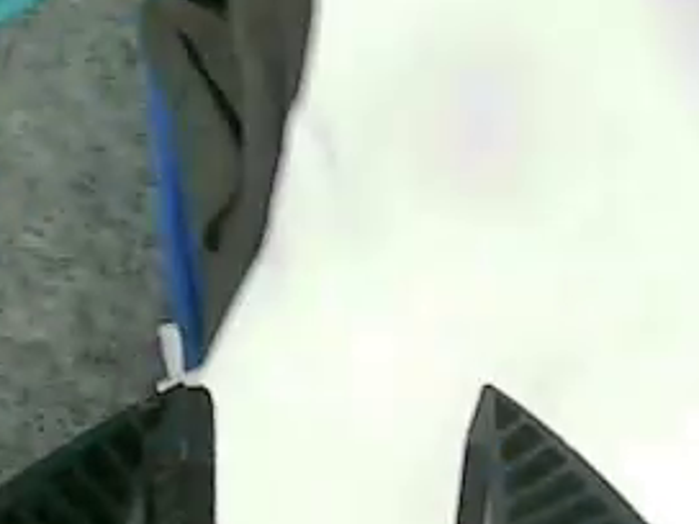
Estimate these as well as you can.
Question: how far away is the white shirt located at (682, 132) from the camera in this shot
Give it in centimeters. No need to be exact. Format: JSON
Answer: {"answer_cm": 18}

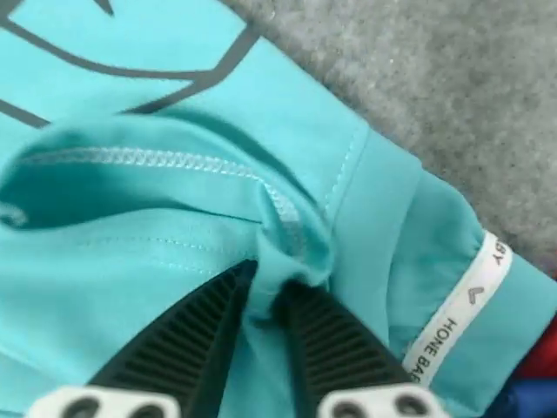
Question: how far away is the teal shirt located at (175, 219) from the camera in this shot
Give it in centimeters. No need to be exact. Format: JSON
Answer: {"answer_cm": 12}

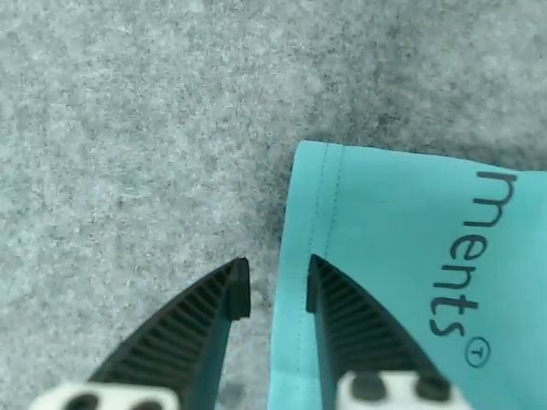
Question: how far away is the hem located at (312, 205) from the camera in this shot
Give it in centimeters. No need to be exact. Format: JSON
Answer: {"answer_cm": 14}

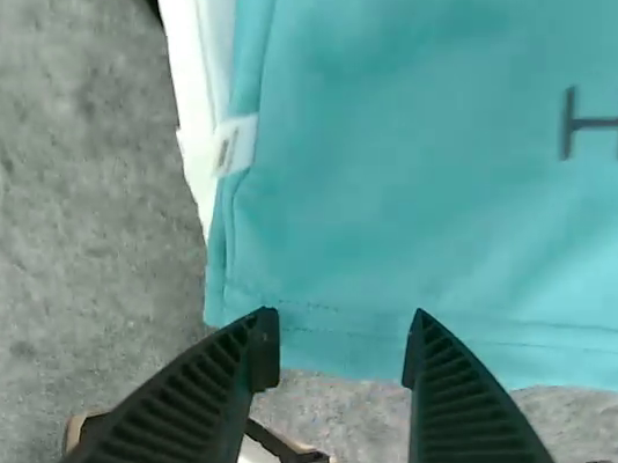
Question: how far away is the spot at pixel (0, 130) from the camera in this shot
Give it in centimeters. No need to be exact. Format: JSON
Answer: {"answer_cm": 21}

